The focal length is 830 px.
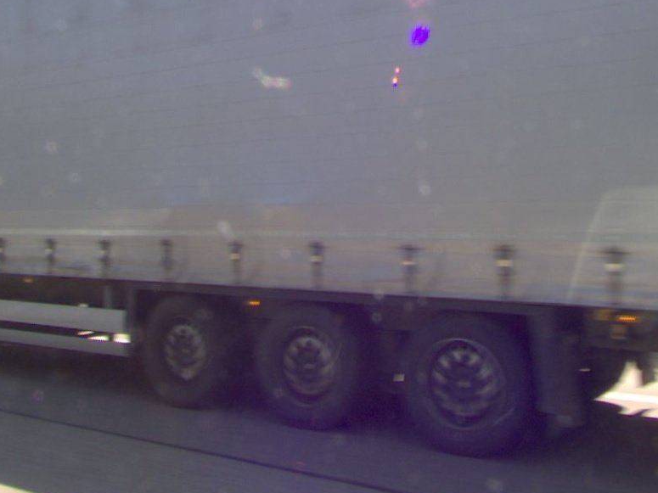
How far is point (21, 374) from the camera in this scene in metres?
8.78

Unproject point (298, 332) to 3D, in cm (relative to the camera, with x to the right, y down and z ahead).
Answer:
(-25, 68, 699)

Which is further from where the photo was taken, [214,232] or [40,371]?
[40,371]

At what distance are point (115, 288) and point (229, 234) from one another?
7.37ft

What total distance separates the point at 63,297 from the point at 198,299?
83.1 inches

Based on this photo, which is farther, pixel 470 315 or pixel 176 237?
pixel 176 237

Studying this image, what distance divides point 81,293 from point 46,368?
1207 mm

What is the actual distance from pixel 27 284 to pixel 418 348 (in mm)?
4951

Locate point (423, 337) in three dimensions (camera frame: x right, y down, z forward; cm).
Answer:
(70, 64, 620)

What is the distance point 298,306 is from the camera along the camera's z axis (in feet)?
22.8

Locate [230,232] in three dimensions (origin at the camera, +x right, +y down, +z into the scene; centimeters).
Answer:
(-78, -11, 668)

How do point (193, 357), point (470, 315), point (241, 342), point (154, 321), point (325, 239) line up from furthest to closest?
point (154, 321), point (193, 357), point (241, 342), point (325, 239), point (470, 315)

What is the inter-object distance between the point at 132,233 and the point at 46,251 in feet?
4.04

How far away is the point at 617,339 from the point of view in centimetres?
512

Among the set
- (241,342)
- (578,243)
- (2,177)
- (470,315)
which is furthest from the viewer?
(2,177)

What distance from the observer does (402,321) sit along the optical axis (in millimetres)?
6375

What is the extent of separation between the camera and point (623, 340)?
17.0 feet

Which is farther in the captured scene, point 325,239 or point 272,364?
point 272,364

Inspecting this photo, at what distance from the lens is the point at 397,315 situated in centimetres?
639

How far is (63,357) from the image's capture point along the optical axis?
10.1m

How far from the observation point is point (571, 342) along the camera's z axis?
540cm

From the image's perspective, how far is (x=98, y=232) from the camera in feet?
24.8

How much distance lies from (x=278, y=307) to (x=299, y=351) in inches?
33.9
